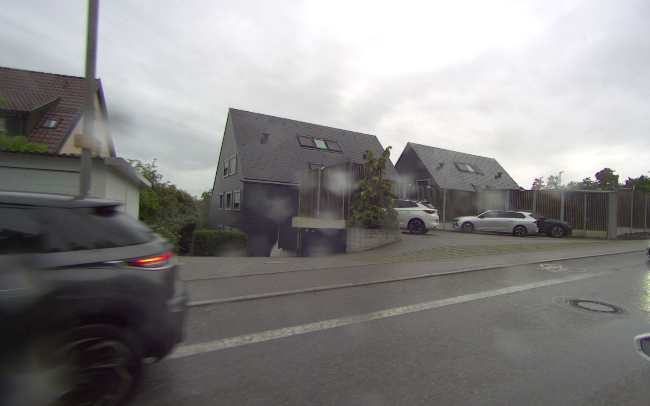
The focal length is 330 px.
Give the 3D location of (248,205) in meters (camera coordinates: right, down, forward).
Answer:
(-5.60, 0.03, 23.73)

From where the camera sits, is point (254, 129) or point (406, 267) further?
point (254, 129)

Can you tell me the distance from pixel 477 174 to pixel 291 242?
3418cm

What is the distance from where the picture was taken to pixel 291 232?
41.9 feet

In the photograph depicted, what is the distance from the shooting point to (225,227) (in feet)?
8.92

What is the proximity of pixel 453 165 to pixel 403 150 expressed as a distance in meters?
6.10

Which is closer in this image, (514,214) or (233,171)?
(514,214)

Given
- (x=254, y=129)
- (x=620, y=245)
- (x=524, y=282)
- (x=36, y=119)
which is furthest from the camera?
(x=254, y=129)

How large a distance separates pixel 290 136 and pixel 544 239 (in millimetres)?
20954

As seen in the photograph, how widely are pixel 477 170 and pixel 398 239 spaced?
33121mm

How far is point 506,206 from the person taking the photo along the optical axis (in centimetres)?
2373

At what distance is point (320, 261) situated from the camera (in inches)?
334

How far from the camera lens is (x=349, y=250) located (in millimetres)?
12435

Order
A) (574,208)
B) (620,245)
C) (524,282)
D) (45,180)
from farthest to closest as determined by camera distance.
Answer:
1. (574,208)
2. (620,245)
3. (45,180)
4. (524,282)

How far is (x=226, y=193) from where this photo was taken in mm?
28138

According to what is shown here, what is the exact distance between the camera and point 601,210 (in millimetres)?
22260

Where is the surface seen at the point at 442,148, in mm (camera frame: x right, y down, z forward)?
(14345, -6877, 41596)

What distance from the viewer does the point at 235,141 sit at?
26050 millimetres

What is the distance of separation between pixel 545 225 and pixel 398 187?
949 cm

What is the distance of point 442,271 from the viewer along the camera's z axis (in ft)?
24.5

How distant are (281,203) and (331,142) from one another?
31.2ft

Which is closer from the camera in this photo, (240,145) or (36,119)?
(36,119)

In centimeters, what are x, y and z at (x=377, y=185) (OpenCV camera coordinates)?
(195, -74, 1285)
